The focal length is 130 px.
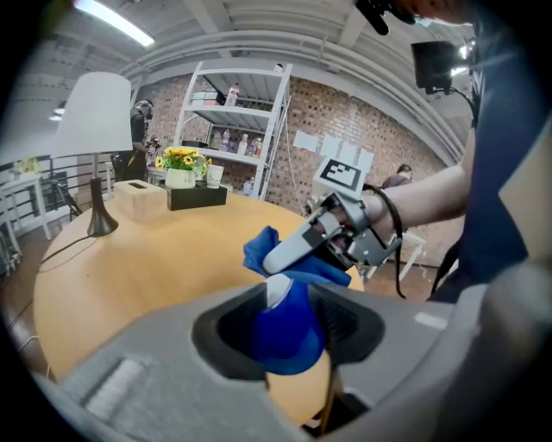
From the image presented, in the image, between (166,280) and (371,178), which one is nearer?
(166,280)

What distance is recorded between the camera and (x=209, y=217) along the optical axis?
424 millimetres

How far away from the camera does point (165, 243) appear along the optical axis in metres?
0.243

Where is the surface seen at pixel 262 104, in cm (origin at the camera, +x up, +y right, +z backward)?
(147.1, -24.9, -134.1)

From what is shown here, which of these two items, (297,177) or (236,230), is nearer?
(236,230)

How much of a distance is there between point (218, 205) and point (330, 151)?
155.8cm

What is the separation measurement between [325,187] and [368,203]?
62mm

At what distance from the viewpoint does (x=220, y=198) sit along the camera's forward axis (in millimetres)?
551

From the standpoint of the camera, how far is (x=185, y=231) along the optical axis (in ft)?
1.019

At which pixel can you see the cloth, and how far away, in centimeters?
(264,249), 15.7 centimeters

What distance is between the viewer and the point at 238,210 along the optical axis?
0.578 meters

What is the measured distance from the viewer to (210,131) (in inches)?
56.02

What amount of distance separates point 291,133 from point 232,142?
0.733m

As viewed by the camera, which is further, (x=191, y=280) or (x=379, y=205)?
(x=191, y=280)

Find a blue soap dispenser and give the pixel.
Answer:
(289, 332)

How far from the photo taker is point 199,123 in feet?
4.617

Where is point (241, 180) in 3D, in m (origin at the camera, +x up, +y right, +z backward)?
(0.503, -0.530, -1.645)

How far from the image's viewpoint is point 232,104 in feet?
3.085

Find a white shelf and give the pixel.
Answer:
[232,129]

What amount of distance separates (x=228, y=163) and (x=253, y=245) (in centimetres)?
174.9
